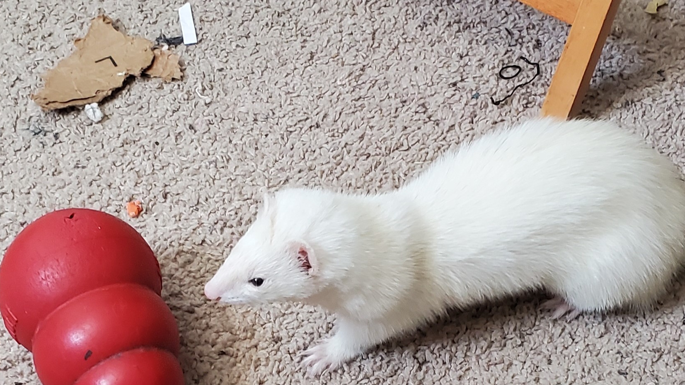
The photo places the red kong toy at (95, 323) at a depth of 51.5 cm.
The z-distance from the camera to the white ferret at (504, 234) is 52.6 cm.
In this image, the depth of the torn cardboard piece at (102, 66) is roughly 67.2 cm.
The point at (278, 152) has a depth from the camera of 65.4 cm.
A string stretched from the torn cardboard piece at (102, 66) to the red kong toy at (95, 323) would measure 22.0 cm.
